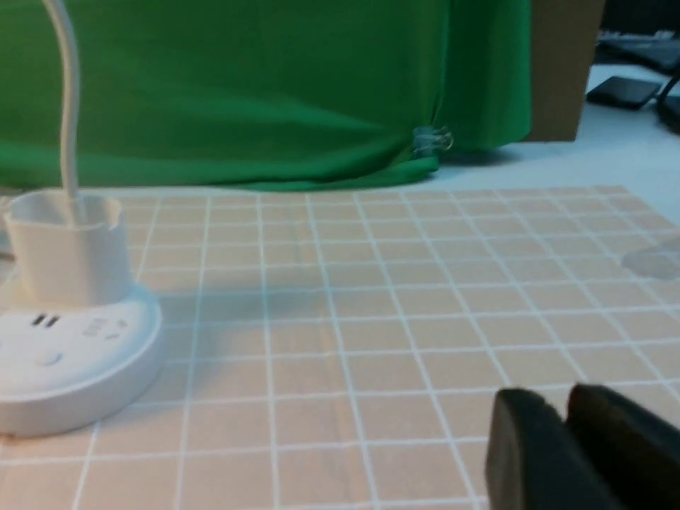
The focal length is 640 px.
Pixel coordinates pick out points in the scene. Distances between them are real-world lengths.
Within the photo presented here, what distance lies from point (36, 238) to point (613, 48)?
44.44 inches

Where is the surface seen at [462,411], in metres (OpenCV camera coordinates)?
(0.070, 0.089, 0.366)

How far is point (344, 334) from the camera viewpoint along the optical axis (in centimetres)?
42.6

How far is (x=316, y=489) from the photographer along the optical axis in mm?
313

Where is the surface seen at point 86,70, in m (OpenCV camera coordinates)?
(-0.229, -0.166, 0.577)

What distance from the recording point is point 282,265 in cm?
50.2

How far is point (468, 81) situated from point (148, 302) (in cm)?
40.5

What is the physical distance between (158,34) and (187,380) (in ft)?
1.117

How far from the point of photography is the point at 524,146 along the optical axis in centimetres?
76.8

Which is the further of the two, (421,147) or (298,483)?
(421,147)

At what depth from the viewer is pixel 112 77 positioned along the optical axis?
583 mm

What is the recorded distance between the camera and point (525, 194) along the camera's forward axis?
0.643 meters

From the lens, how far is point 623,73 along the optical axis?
3.556ft

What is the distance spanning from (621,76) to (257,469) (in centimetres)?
98.8

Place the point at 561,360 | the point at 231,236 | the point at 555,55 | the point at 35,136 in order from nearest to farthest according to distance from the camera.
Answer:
1. the point at 561,360
2. the point at 231,236
3. the point at 35,136
4. the point at 555,55

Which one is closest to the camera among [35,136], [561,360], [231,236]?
[561,360]

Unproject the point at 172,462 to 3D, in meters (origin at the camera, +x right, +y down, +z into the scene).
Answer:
(-0.085, 0.106, 0.323)

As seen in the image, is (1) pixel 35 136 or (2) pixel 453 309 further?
(1) pixel 35 136

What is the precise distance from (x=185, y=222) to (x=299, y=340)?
198 mm

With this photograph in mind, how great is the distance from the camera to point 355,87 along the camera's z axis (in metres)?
0.615

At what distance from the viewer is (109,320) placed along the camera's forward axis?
37.7 cm

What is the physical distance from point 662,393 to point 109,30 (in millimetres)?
515

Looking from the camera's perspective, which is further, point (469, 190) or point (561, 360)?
point (469, 190)
